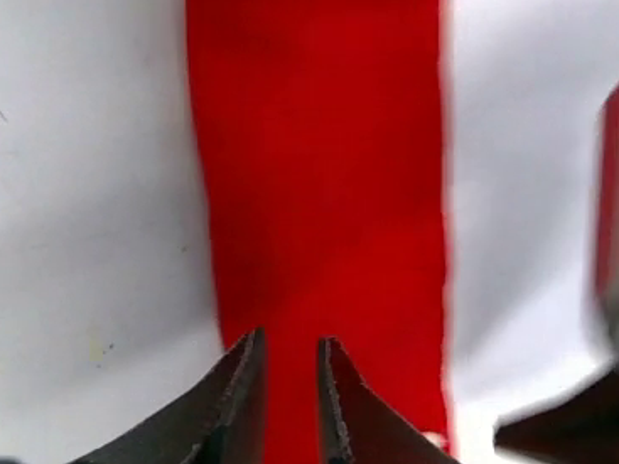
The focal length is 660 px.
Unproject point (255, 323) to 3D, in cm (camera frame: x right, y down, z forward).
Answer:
(-1.6, 2.7, 19.4)

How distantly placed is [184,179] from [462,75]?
0.103m

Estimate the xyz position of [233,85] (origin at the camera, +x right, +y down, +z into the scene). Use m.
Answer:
(-0.019, -0.038, 0.172)

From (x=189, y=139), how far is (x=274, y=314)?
5.8cm

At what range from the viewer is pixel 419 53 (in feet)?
0.675

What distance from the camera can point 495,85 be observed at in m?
0.230

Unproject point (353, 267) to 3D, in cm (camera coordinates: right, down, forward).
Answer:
(1.4, 1.1, 20.9)

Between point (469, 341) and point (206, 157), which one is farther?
point (469, 341)

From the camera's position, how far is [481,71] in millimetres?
225

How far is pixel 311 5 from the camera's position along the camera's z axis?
181 mm

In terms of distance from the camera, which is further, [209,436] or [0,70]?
[0,70]

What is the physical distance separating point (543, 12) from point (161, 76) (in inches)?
5.67

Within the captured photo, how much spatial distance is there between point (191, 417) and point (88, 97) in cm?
9.3

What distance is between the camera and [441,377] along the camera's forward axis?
0.803ft

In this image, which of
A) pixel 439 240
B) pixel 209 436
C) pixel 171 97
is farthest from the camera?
pixel 439 240

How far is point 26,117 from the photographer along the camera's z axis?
151 millimetres

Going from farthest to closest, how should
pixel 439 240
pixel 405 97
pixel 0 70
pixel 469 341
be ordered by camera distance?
pixel 469 341, pixel 439 240, pixel 405 97, pixel 0 70

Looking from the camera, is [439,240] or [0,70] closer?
[0,70]

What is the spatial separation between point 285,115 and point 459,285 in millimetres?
100

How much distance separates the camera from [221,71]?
17.1 cm

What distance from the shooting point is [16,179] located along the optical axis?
6.00 inches

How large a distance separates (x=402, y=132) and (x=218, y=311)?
0.079 m

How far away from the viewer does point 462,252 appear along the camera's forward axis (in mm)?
239
